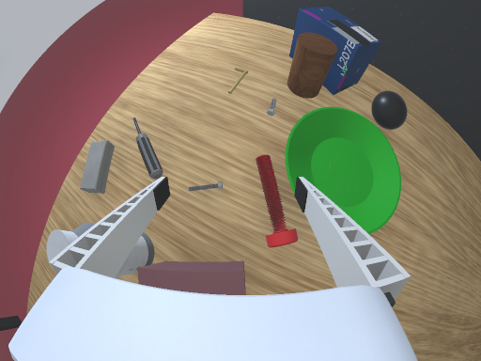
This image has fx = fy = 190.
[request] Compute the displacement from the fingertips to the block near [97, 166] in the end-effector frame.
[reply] left 17cm, up 0cm, forward 5cm
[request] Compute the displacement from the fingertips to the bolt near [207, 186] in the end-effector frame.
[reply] left 3cm, down 2cm, forward 5cm
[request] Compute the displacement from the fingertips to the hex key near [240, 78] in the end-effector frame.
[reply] right 0cm, up 10cm, forward 15cm
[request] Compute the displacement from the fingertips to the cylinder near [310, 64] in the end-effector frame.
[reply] right 9cm, up 11cm, forward 9cm
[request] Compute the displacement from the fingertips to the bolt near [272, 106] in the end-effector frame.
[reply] right 5cm, up 6cm, forward 12cm
